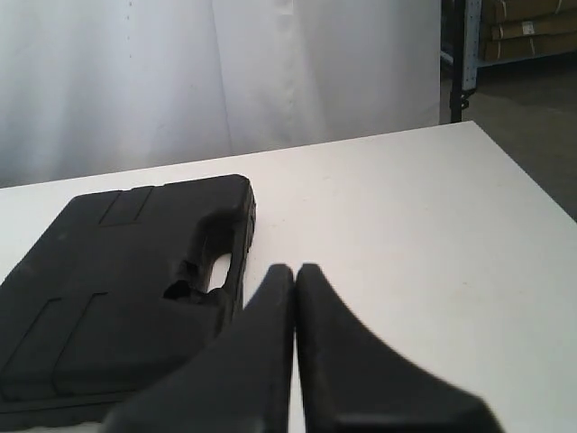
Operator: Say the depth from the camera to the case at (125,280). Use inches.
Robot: 14.9 inches
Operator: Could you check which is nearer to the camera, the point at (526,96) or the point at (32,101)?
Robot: the point at (32,101)
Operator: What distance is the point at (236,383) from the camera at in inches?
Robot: 2.5 inches
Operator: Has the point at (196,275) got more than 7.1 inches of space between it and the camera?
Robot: yes
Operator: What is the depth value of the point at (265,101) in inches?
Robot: 31.6 inches
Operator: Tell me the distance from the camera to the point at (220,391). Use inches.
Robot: 2.4 inches
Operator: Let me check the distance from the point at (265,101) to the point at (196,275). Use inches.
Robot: 18.6 inches
